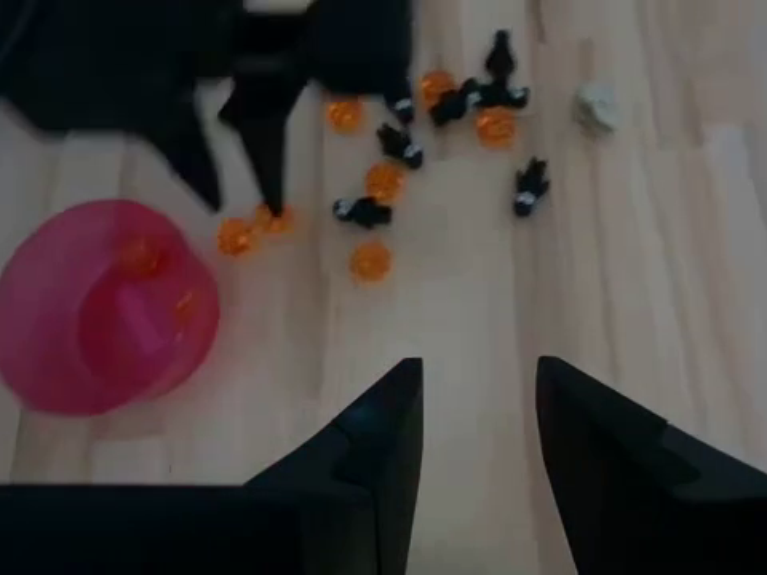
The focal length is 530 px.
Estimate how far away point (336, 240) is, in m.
0.32
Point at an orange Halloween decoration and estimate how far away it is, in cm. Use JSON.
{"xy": [494, 122], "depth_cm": 32.0}
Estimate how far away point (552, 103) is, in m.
0.33
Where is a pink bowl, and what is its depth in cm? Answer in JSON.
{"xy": [104, 313], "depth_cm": 31.7}
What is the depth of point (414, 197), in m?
0.32
